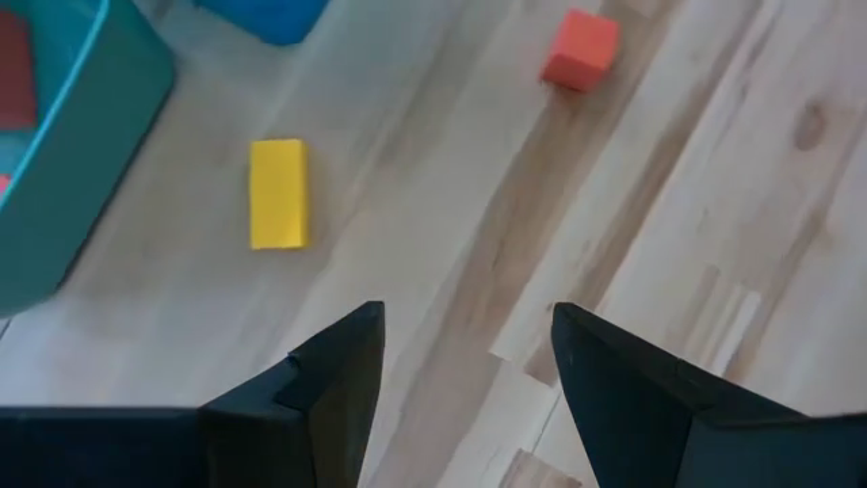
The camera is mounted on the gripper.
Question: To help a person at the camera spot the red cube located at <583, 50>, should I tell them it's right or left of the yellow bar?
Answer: Right

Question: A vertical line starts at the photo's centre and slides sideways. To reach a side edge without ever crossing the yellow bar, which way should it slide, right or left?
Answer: Right

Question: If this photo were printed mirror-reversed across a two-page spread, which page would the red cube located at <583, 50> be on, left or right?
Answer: Left

